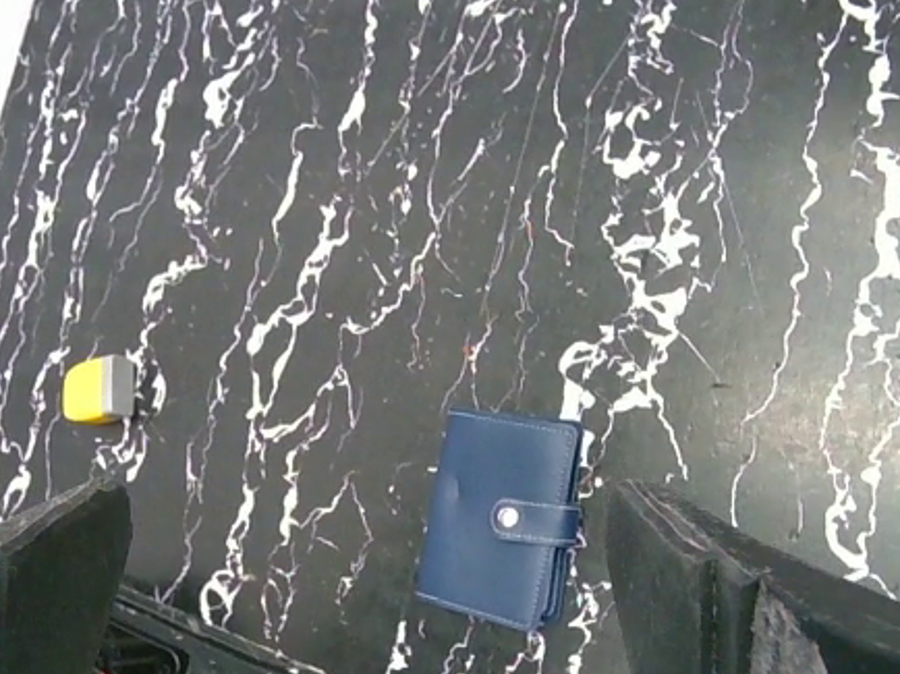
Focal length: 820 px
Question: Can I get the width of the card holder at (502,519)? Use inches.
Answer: I'd estimate 3 in.

